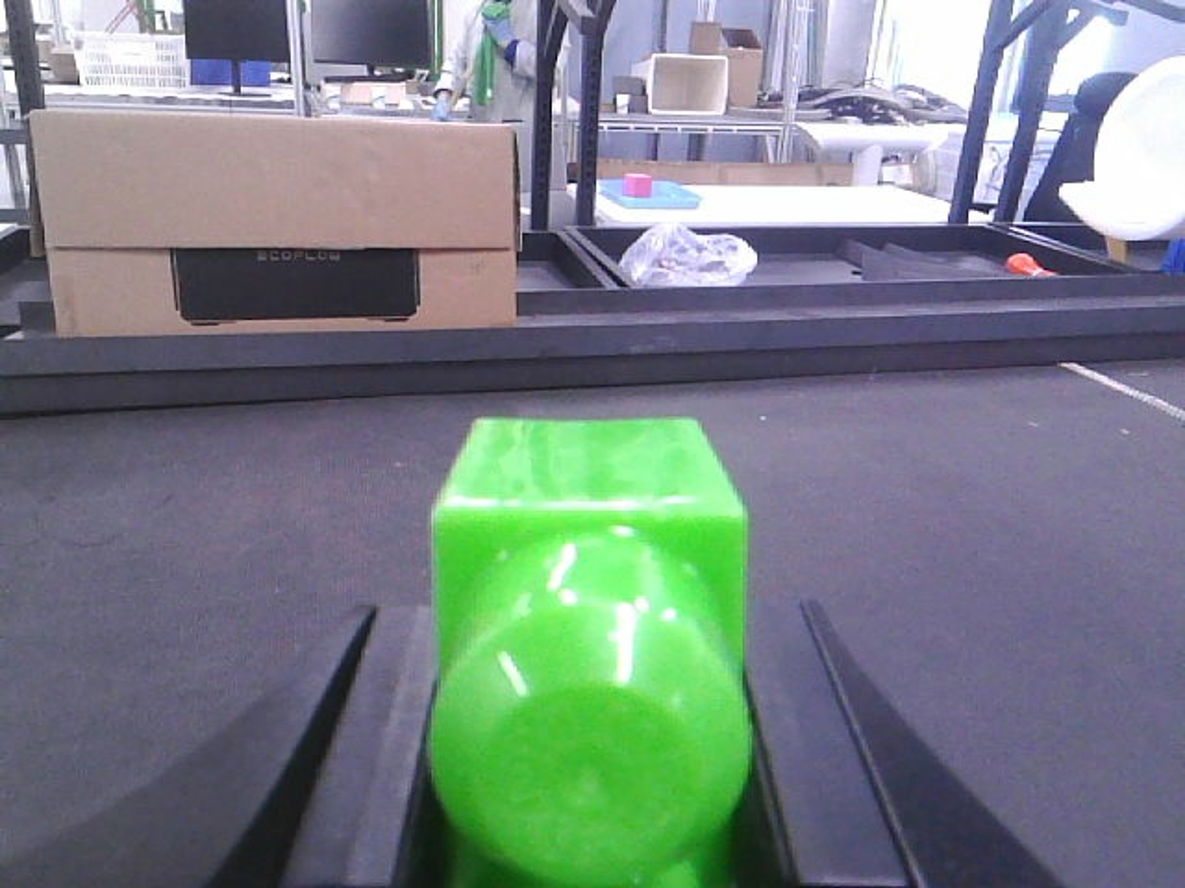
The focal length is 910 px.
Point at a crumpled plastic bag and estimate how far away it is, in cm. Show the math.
Location: (686, 256)
Edge pixels: (623, 256), (756, 256)
Size in the image = 756 − 623 = 133 px
Real size ≈ 25.9 cm
Depth = focal length × real size / size in the image = 910 × 25.9 / 133 = 177.2 cm
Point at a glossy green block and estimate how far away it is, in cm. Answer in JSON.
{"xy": [589, 557], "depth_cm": 9.0}
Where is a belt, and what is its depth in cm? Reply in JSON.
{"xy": [963, 520], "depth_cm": 78.5}
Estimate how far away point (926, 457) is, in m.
0.899
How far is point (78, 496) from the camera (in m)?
0.757
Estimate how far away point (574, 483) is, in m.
0.100
